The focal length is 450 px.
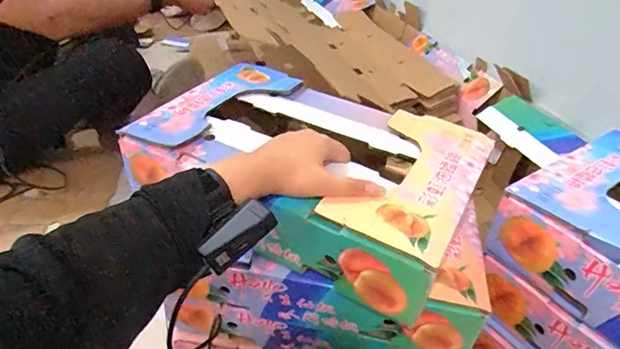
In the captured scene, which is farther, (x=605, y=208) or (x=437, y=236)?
(x=605, y=208)

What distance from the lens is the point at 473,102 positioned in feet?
3.66

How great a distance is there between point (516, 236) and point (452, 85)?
699 millimetres

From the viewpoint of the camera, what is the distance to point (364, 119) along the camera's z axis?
68.7cm

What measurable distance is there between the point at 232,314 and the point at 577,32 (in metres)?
0.91

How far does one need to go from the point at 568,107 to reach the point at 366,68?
0.52 meters

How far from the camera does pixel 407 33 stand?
4.730ft

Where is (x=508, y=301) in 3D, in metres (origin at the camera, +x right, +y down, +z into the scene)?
(0.251, 0.161, 0.567)

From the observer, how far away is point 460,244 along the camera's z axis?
562 mm

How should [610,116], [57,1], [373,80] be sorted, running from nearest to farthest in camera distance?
[57,1] → [610,116] → [373,80]

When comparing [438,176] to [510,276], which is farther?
[510,276]

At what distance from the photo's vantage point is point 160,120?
22.16 inches

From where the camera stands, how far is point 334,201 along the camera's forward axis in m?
0.45

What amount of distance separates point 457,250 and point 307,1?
161.7 cm

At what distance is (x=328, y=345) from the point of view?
598 mm

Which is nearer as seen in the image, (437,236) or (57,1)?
(437,236)

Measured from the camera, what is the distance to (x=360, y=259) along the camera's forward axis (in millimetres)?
448

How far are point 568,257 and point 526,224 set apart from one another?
0.05 meters

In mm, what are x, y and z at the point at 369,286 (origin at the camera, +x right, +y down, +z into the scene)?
(61, 114, 455)

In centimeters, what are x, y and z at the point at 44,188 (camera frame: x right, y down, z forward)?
(-57.5, 3.1, 97.2)

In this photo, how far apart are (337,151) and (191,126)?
0.600 feet

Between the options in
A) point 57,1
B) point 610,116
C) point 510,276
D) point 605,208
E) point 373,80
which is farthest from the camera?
point 373,80

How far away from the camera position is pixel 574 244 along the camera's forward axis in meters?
0.47
